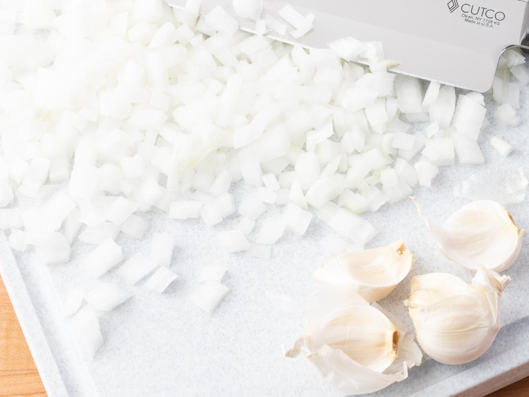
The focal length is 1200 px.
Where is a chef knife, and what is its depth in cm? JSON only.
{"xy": [457, 23], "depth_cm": 47.4}
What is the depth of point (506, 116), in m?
0.479
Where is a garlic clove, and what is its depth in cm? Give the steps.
Pixel: (354, 344)
Opposite edges: (305, 319), (407, 370)
Apparent size = √((407 - 305)² + (370 - 319)²) = 114 px
Physical size ≈ 4.0 cm
Depth = focal length × physical size / apparent size = 1200 × 4.0 / 114 = 42.1 cm
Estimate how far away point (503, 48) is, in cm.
47.5
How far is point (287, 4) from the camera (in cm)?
47.8
